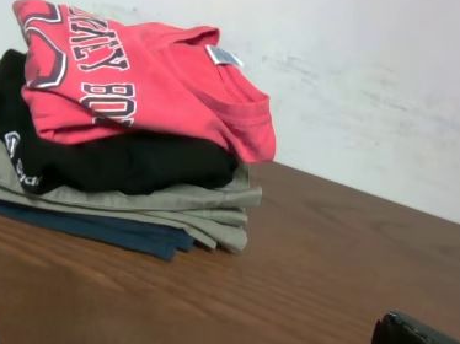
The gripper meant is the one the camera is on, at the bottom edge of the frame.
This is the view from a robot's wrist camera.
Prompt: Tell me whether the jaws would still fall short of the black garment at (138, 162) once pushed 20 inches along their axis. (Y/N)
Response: N.

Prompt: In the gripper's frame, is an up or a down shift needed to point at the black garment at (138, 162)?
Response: Down.

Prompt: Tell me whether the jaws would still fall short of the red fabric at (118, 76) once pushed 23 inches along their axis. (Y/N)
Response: N.

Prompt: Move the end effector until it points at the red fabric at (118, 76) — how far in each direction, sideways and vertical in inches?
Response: 2.3 inches left, 0.5 inches up.

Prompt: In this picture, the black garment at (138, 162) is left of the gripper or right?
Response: Left.

